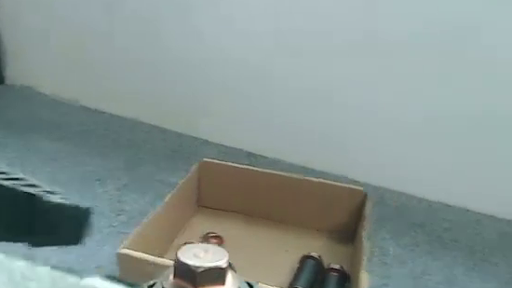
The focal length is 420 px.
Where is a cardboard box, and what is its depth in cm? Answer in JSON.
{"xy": [273, 216], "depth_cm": 39.0}
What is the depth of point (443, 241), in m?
0.390
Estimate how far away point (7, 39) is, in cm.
67.9
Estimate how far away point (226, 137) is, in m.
0.544
